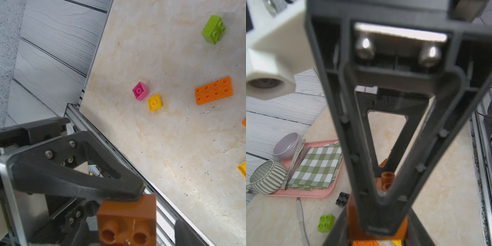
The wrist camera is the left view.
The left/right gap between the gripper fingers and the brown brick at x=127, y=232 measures 0.3 centimeters left.
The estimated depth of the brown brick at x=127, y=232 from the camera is 8.3 centimeters.
